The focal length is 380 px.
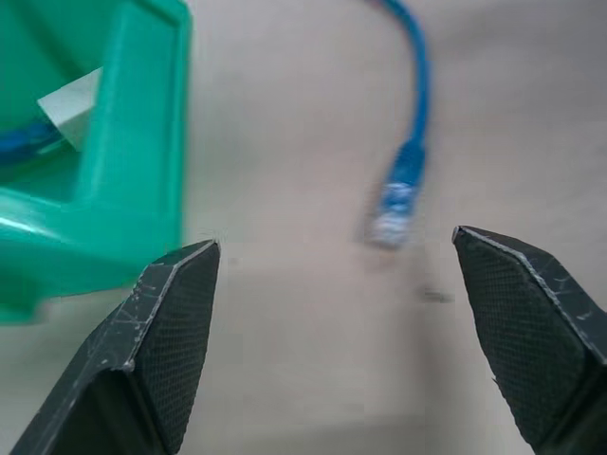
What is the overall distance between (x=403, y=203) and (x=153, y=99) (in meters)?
0.092

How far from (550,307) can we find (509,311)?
0.011 metres

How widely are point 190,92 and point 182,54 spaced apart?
0.075 ft

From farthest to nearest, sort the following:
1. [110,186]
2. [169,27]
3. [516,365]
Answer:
[169,27] → [110,186] → [516,365]

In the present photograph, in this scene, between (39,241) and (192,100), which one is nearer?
(39,241)

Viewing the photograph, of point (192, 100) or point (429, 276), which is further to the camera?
point (192, 100)

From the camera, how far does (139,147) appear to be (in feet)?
0.378

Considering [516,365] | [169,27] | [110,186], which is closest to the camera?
[516,365]

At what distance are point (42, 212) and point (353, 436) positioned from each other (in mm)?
90

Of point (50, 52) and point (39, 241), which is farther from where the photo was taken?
point (50, 52)

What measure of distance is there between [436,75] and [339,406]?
0.411ft

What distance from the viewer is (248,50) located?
0.174m

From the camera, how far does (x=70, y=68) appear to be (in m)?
0.158

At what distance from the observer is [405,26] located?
0.165 meters

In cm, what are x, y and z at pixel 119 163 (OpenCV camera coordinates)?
(-5.2, -1.9, 10.7)

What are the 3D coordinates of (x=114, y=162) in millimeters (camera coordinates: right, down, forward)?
(-53, -19, 105)

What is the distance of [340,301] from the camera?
0.111 meters

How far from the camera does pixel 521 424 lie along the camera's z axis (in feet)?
0.235

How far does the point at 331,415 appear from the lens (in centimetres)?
9.5

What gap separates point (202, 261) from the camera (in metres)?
0.085

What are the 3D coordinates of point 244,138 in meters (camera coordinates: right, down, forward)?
(-0.023, -0.036, 0.148)

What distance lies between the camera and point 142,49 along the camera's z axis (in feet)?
0.435
